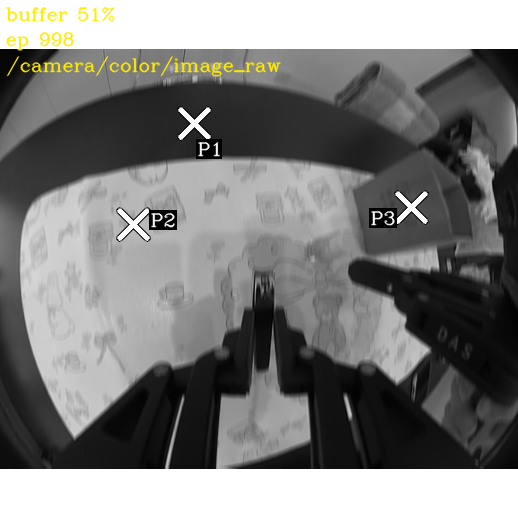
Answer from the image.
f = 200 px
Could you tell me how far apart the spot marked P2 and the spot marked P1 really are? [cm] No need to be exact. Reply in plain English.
That's roughly 15 cm.
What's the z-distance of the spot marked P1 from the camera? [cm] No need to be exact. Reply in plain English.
Maybe 20 cm.
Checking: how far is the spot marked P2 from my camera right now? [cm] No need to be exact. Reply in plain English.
Roughly 17 cm from the viewpoint.
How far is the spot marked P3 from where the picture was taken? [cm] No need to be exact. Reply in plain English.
17 cm, roughly.
